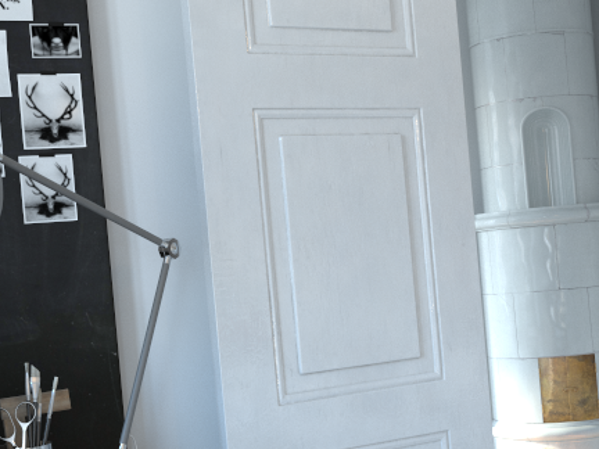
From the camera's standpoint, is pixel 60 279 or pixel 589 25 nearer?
pixel 60 279

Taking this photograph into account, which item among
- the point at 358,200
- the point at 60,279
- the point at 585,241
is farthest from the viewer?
the point at 585,241

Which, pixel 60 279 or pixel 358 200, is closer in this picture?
pixel 60 279

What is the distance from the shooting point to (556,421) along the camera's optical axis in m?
5.75

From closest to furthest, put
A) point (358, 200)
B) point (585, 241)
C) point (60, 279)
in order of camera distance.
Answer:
1. point (60, 279)
2. point (358, 200)
3. point (585, 241)

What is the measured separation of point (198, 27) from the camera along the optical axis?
8.10 feet

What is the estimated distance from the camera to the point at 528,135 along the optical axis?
5931mm

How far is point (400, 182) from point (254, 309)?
454 mm

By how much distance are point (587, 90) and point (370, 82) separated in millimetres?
3513

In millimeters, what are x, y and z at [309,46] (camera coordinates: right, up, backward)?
(23, 373, -2598)

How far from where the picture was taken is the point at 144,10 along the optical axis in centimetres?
262

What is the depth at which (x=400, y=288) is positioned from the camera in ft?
8.73

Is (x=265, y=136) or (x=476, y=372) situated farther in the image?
(x=476, y=372)

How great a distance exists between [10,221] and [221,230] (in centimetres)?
41

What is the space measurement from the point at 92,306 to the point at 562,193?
3849 mm

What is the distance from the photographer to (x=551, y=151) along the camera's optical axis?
595 centimetres

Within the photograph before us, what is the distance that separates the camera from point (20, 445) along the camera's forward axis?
2244 mm

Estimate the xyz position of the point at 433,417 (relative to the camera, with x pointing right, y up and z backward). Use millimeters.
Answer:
(295, -426, -2680)

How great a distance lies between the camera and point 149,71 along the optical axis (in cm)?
261

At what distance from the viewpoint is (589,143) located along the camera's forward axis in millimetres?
5911

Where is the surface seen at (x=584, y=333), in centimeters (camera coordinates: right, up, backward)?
(135, -52, -575)

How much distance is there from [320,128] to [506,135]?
11.3 feet

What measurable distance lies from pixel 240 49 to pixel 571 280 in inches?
141
